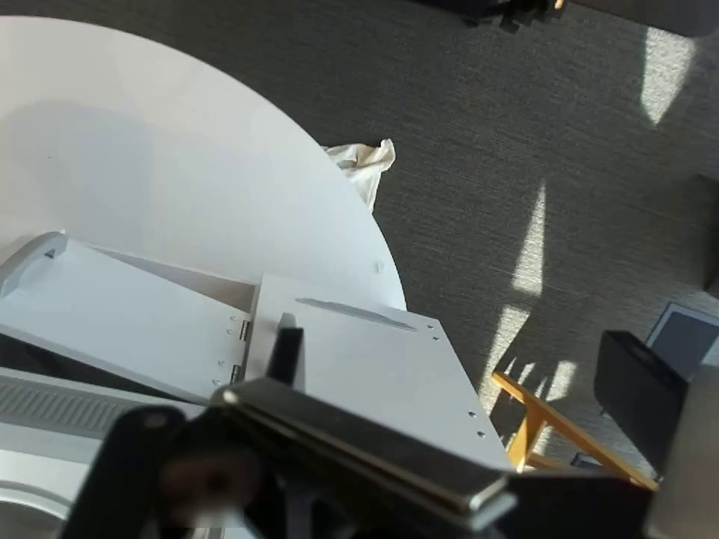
Camera distance of pixel (517,464), in meters? Number only.
Answer: 1.56
Depth of pixel (33,516) from the viewer, in meters? Number only.
Answer: 0.40
Work out how far pixel (533,216) is from the camera's viewpoint. Use meters. Number only.
Answer: 1.50
Camera distance of pixel (205,378), in meters? Number only.
Answer: 0.46
Judging from the image, how far is pixel (517,464) from pixel (164,64), in meters? Number only.
Answer: 1.38
Compute the depth of pixel (514,346) in camera coordinates. Use meters. Number only.
Answer: 1.64
Is distance camera to pixel (164,64) smaller than 0.38 m?
Answer: no
